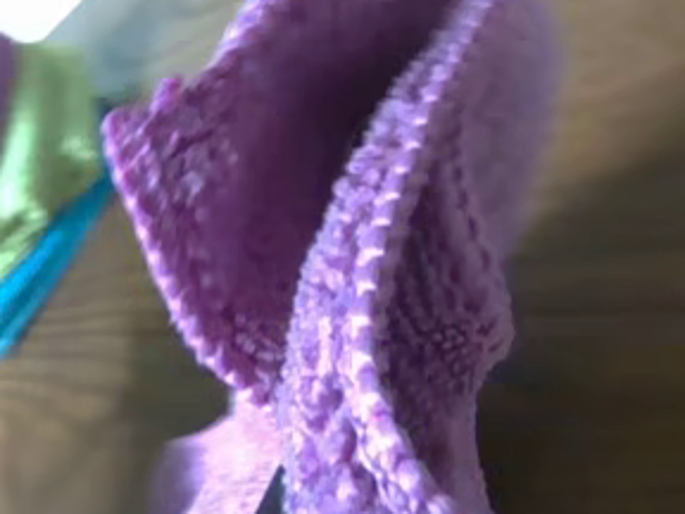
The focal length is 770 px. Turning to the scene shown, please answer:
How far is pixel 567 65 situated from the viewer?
20.3 centimetres

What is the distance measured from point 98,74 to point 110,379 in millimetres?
238

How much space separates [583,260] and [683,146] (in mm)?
34

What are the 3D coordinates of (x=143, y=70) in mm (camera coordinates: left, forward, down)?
(116, 445, -110)

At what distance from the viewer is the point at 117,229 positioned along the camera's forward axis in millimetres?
405

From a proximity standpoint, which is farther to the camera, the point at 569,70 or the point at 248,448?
the point at 248,448

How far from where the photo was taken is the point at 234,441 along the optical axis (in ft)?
0.834

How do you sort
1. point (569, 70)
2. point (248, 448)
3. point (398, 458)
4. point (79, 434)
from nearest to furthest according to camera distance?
point (398, 458) → point (569, 70) → point (248, 448) → point (79, 434)

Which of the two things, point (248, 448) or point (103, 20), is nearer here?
point (248, 448)

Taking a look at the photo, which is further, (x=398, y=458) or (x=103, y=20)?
(x=103, y=20)

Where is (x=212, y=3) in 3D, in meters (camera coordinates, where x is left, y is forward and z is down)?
(0.068, 0.395, -0.133)

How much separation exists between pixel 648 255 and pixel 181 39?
31.3cm

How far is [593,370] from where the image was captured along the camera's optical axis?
6.86 inches

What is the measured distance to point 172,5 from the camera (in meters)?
0.440

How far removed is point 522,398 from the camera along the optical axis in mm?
187

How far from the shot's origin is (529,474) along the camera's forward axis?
0.180m

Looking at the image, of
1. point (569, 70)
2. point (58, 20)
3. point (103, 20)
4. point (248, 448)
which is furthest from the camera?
point (58, 20)

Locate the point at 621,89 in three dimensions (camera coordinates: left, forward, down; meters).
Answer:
(-0.069, 0.187, -0.041)

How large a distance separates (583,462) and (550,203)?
63 mm

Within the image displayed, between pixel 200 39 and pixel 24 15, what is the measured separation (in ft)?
1.258

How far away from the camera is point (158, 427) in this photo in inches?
12.44

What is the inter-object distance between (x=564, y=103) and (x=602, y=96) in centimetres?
1.1

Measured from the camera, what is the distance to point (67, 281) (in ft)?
1.440
